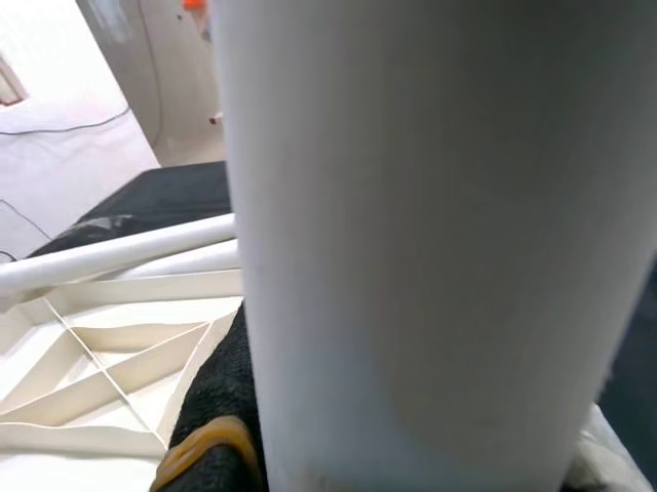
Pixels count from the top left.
What's the depth to point 555,213?
=> About 4.1 cm from the camera.
What's the depth to point 71,379?
=> About 33.7 cm from the camera.
What's the depth to point 46,449?
=> About 28.2 cm from the camera.
What's the depth to point 301,245?
=> About 4.8 cm from the camera.
What's the depth to point 588,351?
=> About 5.2 cm from the camera.
